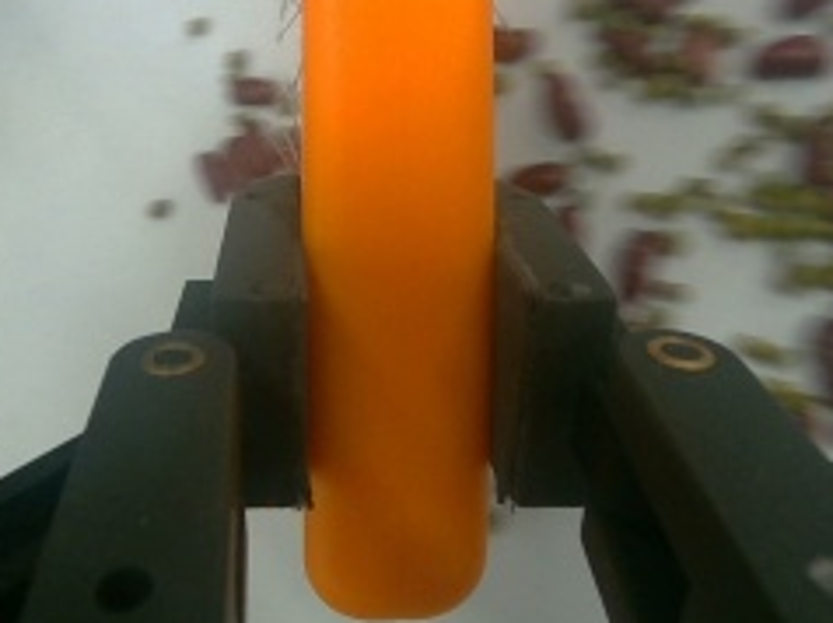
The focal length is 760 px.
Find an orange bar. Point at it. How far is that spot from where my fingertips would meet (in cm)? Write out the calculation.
Where the fingertips would meet: at (384, 292), depth ≈ 11.2 cm
Orange bar: at (400, 204), depth ≈ 8.5 cm
Ahead = object depth − fingertip depth = 8.5 − 11.2 = -2.7 cm
Right of the fingertips ≈ 0.0 cm
Down from the fingertips ≈ -1.1 cm
Straight-line distance = √(ahead² + right² + down²) = √((-2.7)² + 0.0² + (-1.1)²) = 2.9 cm
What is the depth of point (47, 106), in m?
0.24
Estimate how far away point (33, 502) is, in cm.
6.7
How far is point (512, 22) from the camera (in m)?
0.18
